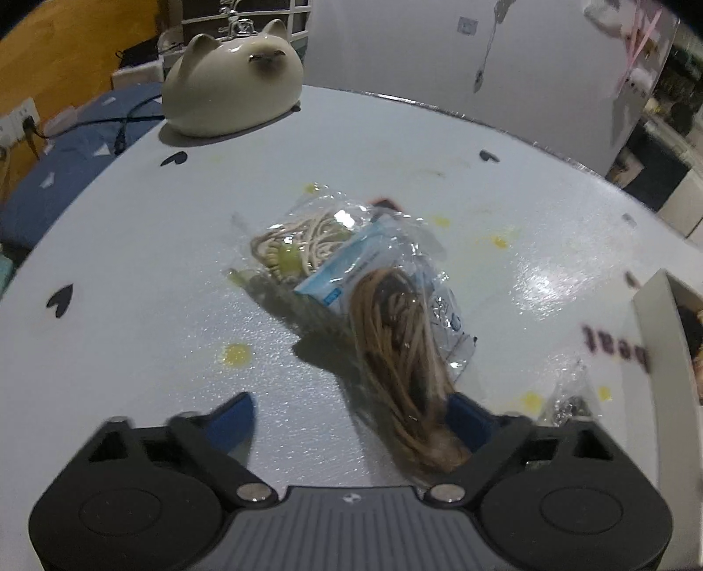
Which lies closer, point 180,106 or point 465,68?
point 180,106

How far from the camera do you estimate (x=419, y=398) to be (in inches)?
5.52

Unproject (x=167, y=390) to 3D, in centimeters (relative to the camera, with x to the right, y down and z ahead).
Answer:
(-10.1, 3.9, 15.8)

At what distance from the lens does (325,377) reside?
6.91 inches

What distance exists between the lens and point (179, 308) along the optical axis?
0.186 m

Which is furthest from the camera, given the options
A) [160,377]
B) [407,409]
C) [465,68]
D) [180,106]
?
[465,68]

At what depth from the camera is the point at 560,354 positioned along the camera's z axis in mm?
202

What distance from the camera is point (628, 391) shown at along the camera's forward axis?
19.1cm

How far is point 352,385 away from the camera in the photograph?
6.88 inches

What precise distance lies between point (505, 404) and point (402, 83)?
1050mm

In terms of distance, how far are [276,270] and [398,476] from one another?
12.7cm

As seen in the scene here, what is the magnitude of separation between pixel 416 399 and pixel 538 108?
1119 mm

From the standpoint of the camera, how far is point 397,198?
26.5 cm

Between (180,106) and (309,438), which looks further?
(180,106)

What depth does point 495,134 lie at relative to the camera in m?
0.390

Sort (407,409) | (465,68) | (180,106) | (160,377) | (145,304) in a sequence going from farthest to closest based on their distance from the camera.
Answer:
(465,68), (180,106), (145,304), (160,377), (407,409)

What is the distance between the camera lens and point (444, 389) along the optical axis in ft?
0.465

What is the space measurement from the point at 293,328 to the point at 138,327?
3.98 inches

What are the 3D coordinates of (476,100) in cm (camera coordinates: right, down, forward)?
(40.3, -70.6, 82.1)

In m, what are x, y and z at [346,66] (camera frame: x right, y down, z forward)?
(-0.014, -0.823, 0.823)

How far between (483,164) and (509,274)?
0.570 feet

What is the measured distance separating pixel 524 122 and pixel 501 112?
0.292 ft

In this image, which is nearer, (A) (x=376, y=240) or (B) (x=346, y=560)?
(B) (x=346, y=560)
